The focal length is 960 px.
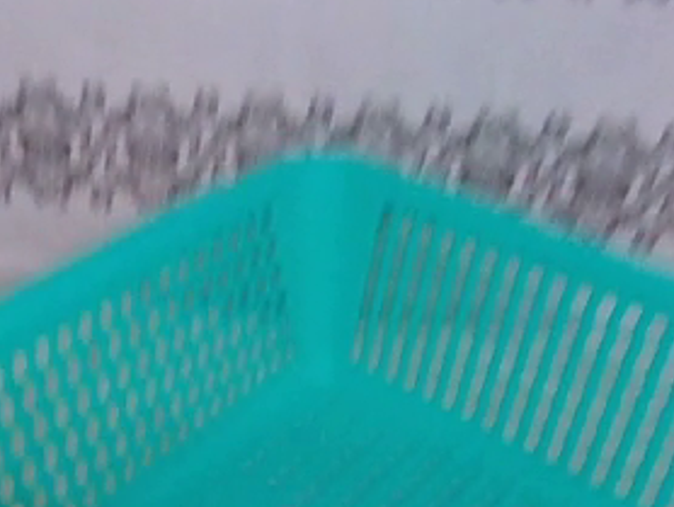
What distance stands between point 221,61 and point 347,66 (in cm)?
6.4

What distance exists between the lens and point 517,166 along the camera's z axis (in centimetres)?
51.3

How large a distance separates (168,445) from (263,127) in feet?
0.612

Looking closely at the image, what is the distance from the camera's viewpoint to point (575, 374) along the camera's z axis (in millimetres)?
398

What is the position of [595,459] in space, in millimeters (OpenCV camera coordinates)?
(108, 87, 402)

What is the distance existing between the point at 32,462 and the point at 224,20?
0.799 feet

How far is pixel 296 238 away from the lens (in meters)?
0.444

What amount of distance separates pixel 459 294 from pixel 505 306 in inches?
0.88

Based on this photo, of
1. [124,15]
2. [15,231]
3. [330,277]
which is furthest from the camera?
[15,231]

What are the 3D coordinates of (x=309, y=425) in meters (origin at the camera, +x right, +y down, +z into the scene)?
(-0.013, 0.080, 0.436)

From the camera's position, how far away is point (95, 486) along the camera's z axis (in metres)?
0.372

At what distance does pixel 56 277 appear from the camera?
0.351 meters

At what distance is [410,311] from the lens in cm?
44.1

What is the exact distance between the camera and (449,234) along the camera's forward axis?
1.380 ft

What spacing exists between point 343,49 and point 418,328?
0.482ft

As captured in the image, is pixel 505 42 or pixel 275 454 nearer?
pixel 275 454

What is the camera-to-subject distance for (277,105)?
1.653 ft

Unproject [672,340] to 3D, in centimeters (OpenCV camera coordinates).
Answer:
(12.9, 3.4, 37.4)

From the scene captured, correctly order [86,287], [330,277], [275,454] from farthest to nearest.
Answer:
[330,277] → [275,454] → [86,287]

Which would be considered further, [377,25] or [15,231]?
[15,231]

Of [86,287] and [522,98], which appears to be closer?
[86,287]

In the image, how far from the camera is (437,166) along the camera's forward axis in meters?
0.516

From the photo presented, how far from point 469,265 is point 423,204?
3.4 centimetres
